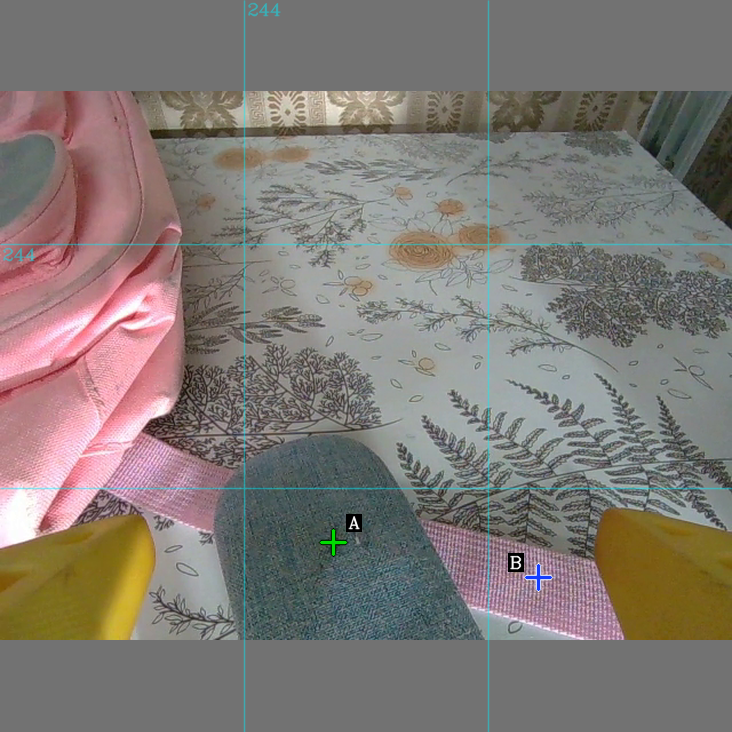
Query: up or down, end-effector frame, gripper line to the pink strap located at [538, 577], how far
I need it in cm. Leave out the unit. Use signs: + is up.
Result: -6
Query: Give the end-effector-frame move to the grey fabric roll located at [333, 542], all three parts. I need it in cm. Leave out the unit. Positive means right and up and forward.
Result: (-1, -3, +2)
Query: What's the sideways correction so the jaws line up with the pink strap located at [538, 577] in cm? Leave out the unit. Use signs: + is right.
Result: +6
